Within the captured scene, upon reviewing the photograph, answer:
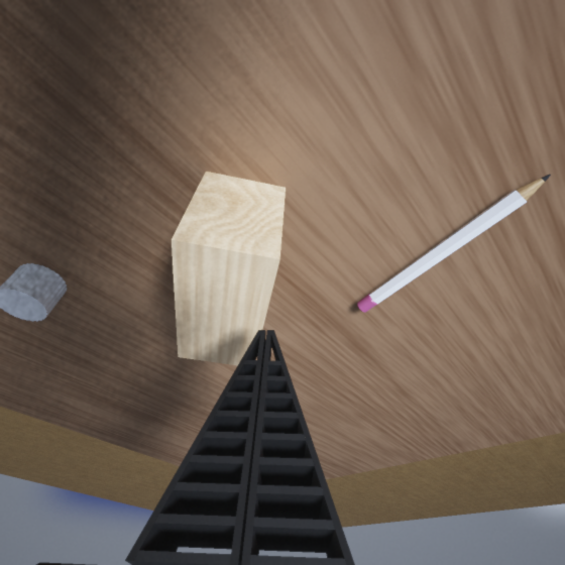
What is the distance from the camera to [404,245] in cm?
20.1

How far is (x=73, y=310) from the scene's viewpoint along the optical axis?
0.259 m

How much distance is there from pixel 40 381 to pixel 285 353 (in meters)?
0.275

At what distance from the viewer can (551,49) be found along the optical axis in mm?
130

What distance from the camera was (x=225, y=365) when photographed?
307mm

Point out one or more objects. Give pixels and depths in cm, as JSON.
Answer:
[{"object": "block", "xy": [225, 265], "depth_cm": 13.5}, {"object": "pencil", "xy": [453, 242], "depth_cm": 18.8}, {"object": "cap", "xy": [31, 292], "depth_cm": 21.3}]

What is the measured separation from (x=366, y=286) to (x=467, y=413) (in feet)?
0.787

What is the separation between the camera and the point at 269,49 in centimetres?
13.4

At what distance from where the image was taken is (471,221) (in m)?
0.183

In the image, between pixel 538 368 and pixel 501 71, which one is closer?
pixel 501 71

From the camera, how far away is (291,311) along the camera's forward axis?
0.815 ft

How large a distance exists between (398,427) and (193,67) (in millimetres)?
408

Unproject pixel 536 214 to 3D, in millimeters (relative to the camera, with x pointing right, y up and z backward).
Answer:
(145, 39, -182)

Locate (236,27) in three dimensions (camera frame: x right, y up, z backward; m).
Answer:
(-0.019, 0.104, -0.130)

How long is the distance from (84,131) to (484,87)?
0.191m

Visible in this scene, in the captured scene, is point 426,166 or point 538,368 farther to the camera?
point 538,368

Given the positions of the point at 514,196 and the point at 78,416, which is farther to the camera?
the point at 78,416

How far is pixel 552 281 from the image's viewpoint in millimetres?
216
